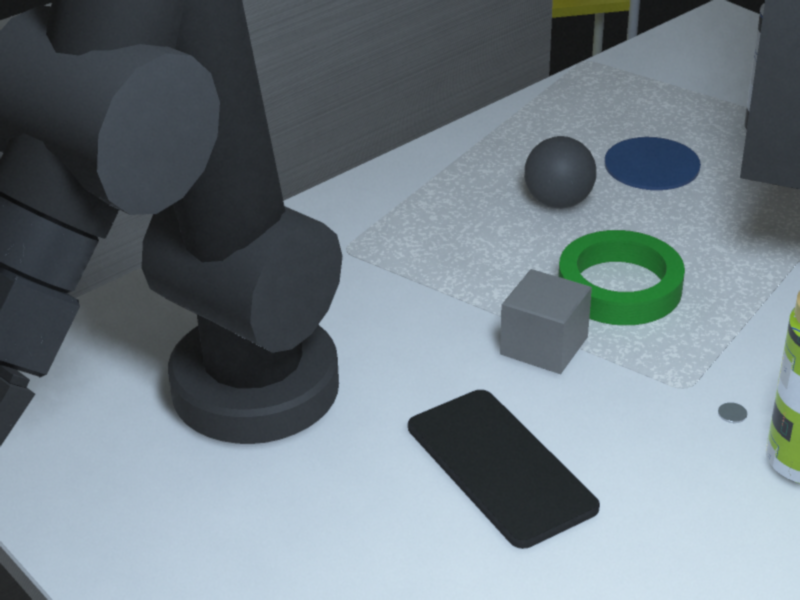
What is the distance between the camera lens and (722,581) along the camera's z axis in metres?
0.986

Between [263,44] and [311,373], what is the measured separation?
0.631m

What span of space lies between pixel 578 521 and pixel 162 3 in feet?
1.506

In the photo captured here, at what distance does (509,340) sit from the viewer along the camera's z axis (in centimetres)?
116.7

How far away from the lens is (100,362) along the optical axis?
1187 mm

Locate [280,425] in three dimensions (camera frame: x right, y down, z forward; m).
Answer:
(-0.090, 0.095, 1.095)

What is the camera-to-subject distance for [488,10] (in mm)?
1864

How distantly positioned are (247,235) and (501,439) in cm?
24.9

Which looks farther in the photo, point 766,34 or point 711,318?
point 711,318

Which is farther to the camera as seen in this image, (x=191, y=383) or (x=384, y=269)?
(x=384, y=269)

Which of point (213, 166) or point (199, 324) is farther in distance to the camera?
point (199, 324)

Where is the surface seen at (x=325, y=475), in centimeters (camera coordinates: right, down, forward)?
(-5.5, 13.0, 107.6)

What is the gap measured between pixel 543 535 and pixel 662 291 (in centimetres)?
28.4

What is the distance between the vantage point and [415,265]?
1284mm

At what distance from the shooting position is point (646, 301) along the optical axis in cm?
119.7

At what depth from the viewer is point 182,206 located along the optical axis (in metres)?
1.006

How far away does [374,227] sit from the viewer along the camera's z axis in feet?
4.375
